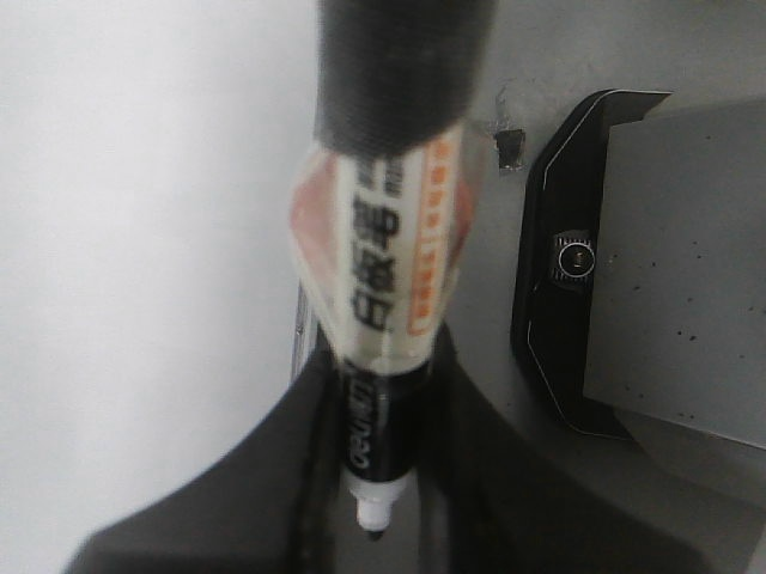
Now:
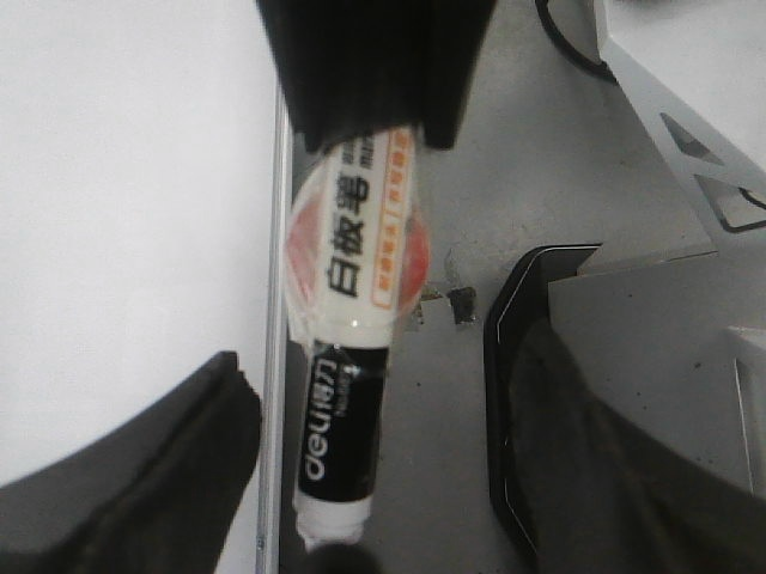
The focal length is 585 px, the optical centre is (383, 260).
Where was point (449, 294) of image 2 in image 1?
[496, 136]
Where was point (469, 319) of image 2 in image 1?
[514, 165]
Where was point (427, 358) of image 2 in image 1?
hidden
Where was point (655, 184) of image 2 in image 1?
[745, 30]
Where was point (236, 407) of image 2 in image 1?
on the gripper
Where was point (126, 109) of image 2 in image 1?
out of view
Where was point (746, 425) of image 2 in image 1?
out of view
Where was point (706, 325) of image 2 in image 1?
out of view
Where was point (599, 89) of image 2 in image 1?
out of view
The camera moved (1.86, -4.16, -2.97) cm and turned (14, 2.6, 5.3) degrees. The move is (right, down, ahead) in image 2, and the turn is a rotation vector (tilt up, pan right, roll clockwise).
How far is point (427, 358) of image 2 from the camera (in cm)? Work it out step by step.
Match in image 1: hidden, so can't triangulate
Estimated depth: about 106.4 cm
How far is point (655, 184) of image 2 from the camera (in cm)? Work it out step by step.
Match in image 1: (745, 30)
Lens distortion: small
Without the rotation = (745, 30) rotated by (-14, -2.6, -5.3) degrees = (673, 159)
Disparity in y = 159 - 184 = -25 px
Pixels from centre = 159 - 260 = -101 px
Depth = (focal length * move down - pixels from centre * move ahead) / disparity = (585 * (-4.16) - (-101) * (-2.97)) / (-25) = (-2433.6 - 299.97) / (-25) = -2733.57 / (-25) = 109.3 cm
